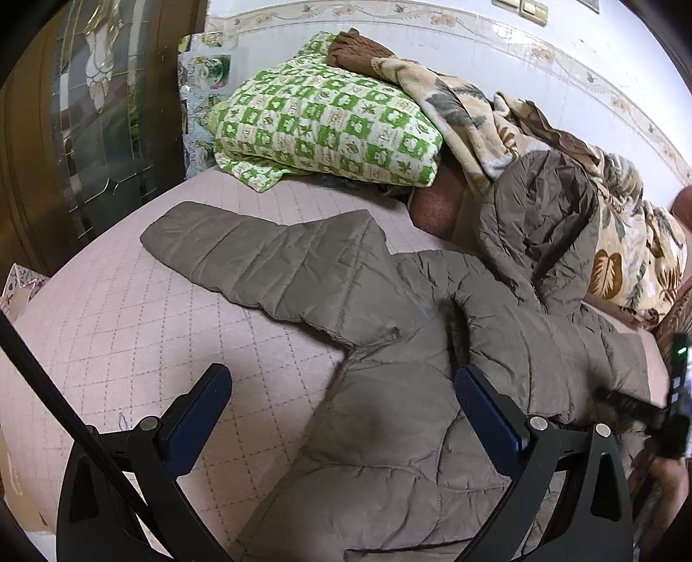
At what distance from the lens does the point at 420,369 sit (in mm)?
216

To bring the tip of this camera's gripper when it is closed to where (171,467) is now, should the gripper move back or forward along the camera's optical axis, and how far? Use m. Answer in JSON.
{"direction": "back", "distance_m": 0.078}

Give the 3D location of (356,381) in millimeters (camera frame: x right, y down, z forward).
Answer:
(9, 74, 205)

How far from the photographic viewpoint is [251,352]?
0.790ft

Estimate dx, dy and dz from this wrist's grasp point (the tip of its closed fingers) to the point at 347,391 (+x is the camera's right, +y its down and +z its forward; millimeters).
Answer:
(3, 45, 68)

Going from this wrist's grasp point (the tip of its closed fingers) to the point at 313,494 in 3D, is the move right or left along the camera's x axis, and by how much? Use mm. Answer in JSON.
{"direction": "left", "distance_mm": 19}

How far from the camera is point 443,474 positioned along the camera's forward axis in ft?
0.491

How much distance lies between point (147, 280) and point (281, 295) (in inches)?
7.96

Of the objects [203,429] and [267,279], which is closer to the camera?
[203,429]

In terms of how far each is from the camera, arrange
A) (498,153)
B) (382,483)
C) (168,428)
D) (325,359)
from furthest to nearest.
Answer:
1. (498,153)
2. (325,359)
3. (382,483)
4. (168,428)

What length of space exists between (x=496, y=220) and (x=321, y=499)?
404mm

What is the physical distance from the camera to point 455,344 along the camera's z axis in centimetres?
24.1

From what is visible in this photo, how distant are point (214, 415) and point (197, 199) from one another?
0.494 meters

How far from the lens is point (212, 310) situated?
27.0 cm

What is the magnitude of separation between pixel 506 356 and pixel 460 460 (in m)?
0.094

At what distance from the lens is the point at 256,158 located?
504 millimetres

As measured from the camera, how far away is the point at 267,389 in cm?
21.5

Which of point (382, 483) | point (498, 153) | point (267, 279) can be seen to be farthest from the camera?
point (498, 153)

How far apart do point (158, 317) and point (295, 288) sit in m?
0.166

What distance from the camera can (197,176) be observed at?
542mm

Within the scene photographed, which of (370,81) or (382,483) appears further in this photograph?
(370,81)

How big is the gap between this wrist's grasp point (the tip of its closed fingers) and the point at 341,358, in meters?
0.127

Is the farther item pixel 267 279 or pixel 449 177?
pixel 449 177

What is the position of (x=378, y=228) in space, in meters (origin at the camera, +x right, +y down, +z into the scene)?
(0.039, -0.068, 0.296)

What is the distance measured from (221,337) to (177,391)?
0.073 meters

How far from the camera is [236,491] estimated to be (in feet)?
0.468

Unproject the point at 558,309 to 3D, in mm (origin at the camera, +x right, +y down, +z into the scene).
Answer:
(333, 32, 317)
